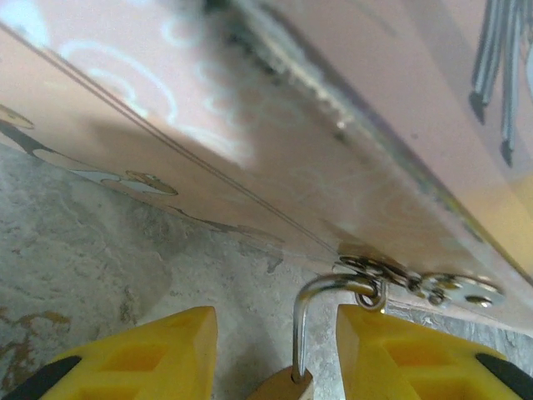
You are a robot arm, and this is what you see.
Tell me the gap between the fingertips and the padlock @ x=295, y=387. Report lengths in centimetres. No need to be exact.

4

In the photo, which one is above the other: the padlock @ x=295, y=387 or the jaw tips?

the jaw tips

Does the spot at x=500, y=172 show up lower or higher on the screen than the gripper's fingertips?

higher

